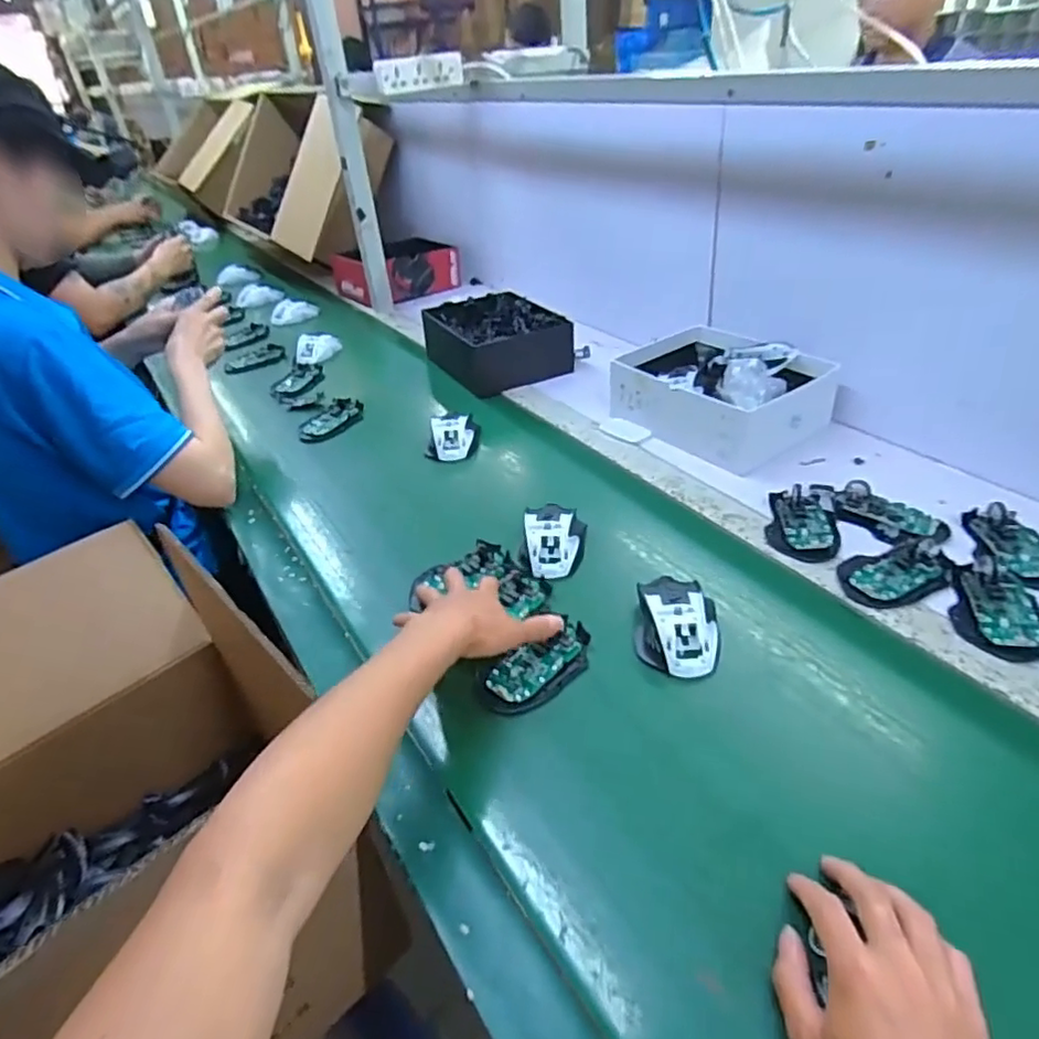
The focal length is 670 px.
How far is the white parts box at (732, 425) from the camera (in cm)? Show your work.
Opposite edges: (610, 365), (826, 426)
True size ≈ 30.9 cm
Size in the image = √((826 − 610)² + (426 − 365)²) = 224 px
Depth = focal length × true size / size in the image = 670 × 30.9 / 224 = 92.4 cm
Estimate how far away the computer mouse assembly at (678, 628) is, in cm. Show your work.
Opposite edges: (677, 579), (678, 679)
True size ≈ 9.1 cm
Size in the image = √((678 − 677)² + (679 − 579)²) = 100 px
Depth = focal length × true size / size in the image = 670 × 9.1 / 100 = 61.0 cm
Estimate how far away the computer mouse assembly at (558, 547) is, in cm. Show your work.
Opposite edges: (553, 504), (553, 581)
True size ≈ 8.3 cm
Size in the image = 581 − 504 = 77 px
Depth = focal length × true size / size in the image = 670 × 8.3 / 77 = 72.2 cm
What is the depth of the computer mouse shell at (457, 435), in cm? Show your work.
Opposite edges: (430, 438), (480, 438)
True size ≈ 7.0 cm
Size in the image = 480 − 430 = 50 px
Depth = focal length × true size / size in the image = 670 × 7.0 / 50 = 93.8 cm
